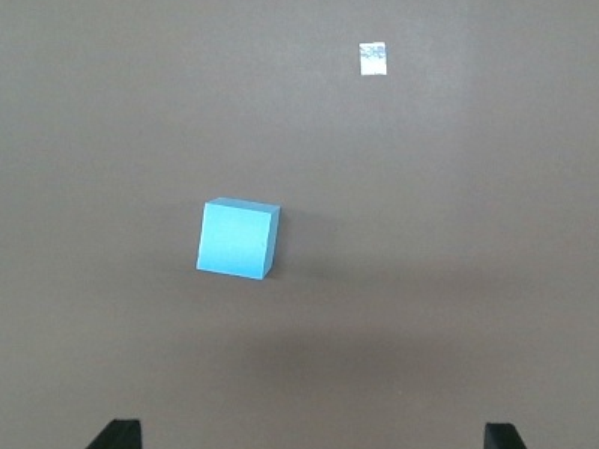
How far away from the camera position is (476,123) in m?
0.539

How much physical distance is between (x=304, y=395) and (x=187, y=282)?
0.546 ft

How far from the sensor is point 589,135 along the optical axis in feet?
1.740

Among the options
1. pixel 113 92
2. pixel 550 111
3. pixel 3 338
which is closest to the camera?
pixel 550 111

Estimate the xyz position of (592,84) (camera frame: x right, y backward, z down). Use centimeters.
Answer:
(27.7, -52.2, -13.3)

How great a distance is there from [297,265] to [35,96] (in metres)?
0.299

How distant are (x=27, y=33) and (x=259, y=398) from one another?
0.421 meters

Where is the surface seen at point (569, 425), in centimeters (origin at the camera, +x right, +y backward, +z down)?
(27.9, -57.8, 20.9)

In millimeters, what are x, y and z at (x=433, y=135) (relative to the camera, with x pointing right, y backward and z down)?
(128, -545, -85)

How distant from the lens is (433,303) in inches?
22.51

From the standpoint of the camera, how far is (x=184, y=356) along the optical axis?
0.606 metres

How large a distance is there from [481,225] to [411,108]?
0.436ft

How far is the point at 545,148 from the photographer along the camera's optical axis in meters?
0.536

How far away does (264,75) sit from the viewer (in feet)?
1.809

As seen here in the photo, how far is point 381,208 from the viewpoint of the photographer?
56.2 centimetres

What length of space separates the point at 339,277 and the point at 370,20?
24.8 centimetres

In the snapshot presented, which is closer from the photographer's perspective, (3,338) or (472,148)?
(472,148)

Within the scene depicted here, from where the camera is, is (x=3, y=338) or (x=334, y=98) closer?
(x=334, y=98)

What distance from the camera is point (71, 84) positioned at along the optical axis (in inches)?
22.46

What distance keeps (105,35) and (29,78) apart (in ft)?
0.281

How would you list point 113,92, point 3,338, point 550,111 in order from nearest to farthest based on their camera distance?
point 550,111 → point 113,92 → point 3,338

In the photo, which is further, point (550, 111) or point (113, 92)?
point (113, 92)

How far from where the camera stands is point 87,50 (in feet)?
1.849
